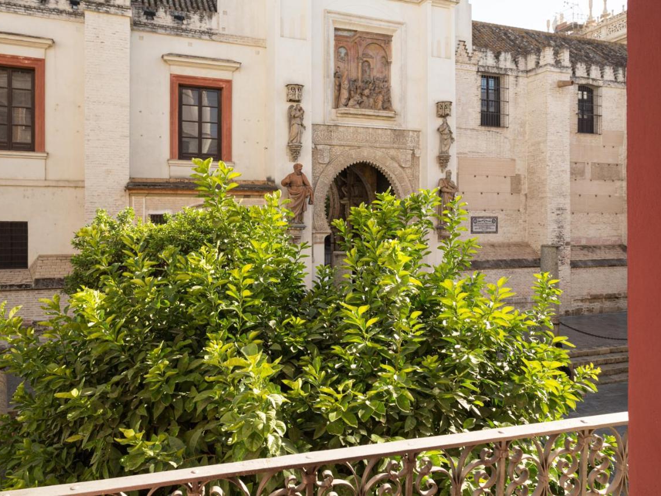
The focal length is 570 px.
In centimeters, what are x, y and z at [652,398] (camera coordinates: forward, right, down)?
(129, 72, 34)

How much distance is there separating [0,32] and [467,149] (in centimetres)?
1356

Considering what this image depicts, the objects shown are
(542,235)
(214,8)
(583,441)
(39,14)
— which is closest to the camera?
(583,441)

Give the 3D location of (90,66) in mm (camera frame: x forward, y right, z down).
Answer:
(13335, -5649, -4278)

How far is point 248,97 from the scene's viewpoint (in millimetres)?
15513

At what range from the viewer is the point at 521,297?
1908 cm

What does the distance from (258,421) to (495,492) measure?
4.66 feet

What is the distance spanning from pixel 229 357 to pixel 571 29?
32014 millimetres

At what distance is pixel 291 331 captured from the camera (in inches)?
131

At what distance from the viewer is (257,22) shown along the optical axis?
1549 cm

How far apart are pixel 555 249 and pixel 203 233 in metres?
13.9

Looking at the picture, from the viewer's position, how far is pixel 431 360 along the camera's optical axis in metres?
3.05

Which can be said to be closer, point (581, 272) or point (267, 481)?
point (267, 481)

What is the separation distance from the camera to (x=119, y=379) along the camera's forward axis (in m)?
3.09

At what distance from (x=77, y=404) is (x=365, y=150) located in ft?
47.2

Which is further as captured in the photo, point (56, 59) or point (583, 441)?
point (56, 59)

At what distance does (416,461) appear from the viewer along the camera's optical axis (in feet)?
8.30

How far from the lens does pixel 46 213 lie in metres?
13.4

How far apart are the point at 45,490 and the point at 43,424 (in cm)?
116

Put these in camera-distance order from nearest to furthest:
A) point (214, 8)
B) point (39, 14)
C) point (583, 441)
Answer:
point (583, 441) < point (39, 14) < point (214, 8)

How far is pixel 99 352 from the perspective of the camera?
2907 millimetres

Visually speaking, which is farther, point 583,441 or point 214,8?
point 214,8

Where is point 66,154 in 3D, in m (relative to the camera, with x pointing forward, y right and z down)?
(13.58, -6.34, -2.25)
